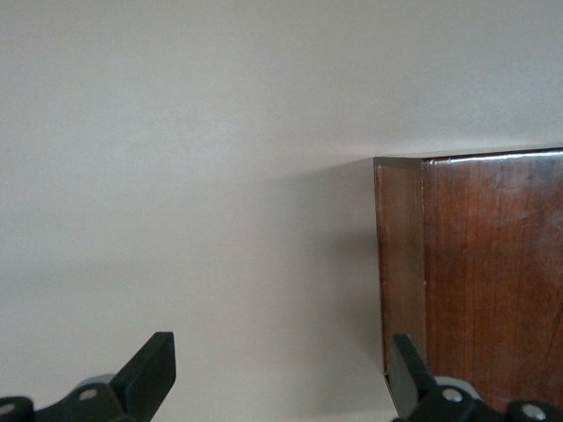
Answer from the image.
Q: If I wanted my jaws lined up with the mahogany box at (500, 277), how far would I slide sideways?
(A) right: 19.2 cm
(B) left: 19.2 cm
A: A
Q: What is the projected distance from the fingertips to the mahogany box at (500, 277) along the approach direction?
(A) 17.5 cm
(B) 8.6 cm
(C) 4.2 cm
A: A
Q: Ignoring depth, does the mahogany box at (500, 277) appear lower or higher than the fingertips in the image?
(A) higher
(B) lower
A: A
